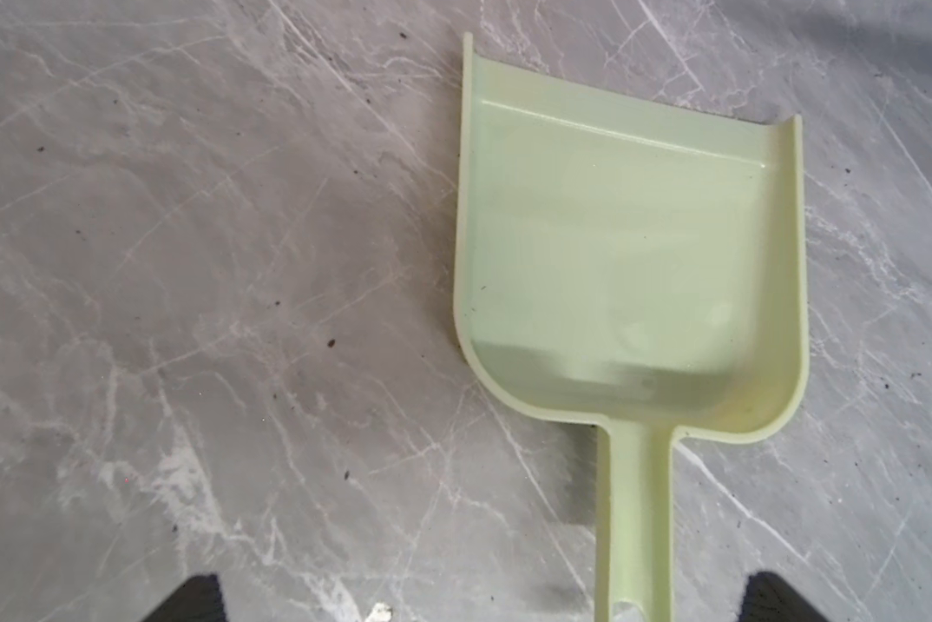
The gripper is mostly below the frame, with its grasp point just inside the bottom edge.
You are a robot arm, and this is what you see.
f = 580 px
Teleop check — nudging the hand 0.063 m forward, would it still be short of the pale green plastic dustpan seen at [629, 276]?
yes
Is the robot's tool lined up with the pale green plastic dustpan seen at [629, 276], allowing 0.03 m of error?
no
